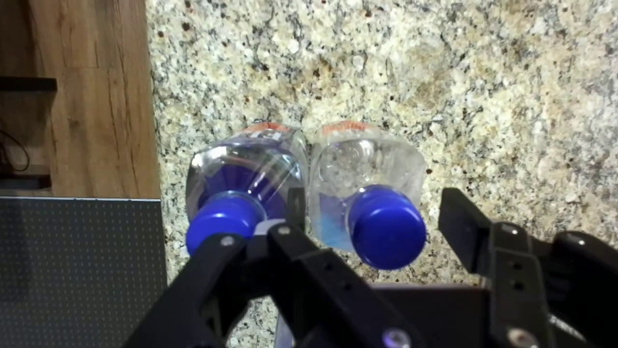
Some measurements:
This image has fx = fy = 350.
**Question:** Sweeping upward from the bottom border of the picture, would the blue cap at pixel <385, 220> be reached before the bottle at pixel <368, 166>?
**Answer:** Yes

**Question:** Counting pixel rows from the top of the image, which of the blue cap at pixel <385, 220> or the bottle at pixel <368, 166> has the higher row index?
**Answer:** The blue cap

